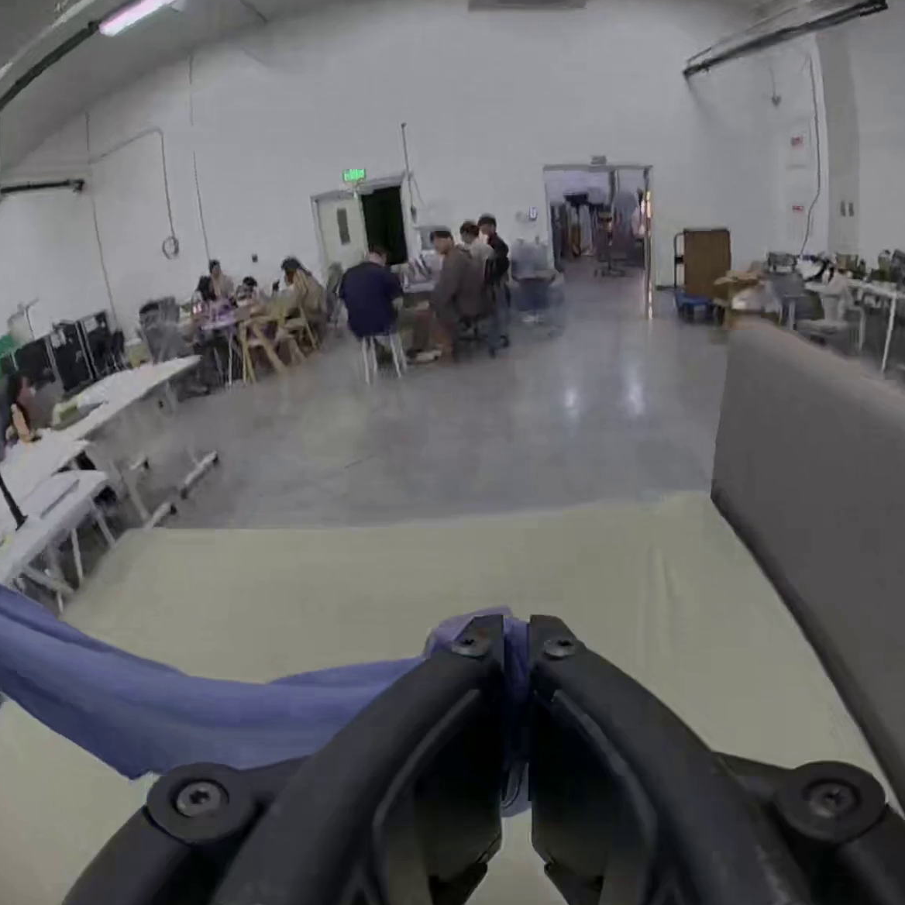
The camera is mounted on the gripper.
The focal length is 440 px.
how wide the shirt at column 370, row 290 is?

Approximately 0.47m.

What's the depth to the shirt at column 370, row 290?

Approximately 3.26m.

